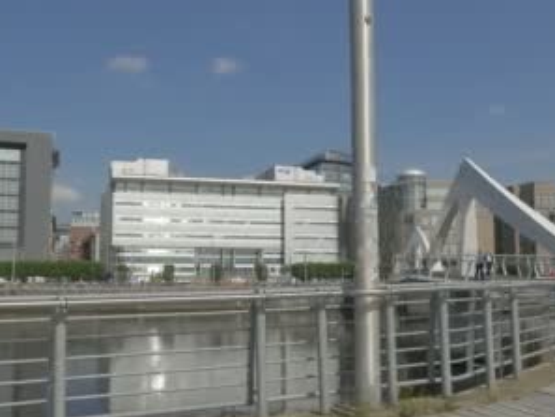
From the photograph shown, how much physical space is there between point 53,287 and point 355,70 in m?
72.4

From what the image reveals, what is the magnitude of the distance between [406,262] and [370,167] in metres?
53.2

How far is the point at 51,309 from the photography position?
14.6ft

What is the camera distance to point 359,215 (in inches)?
236

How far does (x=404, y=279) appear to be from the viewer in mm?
37848

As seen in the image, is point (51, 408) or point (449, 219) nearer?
point (51, 408)

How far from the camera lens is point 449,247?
207 ft

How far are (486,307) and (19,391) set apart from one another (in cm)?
1260

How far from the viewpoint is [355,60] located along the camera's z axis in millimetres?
6144

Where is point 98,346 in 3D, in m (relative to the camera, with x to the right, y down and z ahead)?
(-6.88, 5.29, 22.83)

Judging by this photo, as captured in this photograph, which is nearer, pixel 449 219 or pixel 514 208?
pixel 514 208

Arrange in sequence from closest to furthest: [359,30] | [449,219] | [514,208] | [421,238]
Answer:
[359,30] < [514,208] < [449,219] < [421,238]

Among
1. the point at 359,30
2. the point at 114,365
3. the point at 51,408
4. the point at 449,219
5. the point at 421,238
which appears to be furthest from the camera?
the point at 421,238

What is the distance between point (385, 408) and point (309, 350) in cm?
1572

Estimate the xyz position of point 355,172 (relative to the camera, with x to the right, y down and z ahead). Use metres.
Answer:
(0.74, -0.33, 6.07)

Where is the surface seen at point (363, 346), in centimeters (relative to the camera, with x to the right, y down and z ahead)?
(78, 129, 575)

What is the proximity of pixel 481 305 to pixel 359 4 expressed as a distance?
13.0ft

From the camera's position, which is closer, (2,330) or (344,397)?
(344,397)

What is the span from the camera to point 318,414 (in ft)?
18.0

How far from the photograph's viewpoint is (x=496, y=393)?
21.4 feet

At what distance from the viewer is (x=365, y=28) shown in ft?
20.1

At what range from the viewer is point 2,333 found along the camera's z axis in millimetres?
35928

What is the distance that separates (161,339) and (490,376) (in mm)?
25564
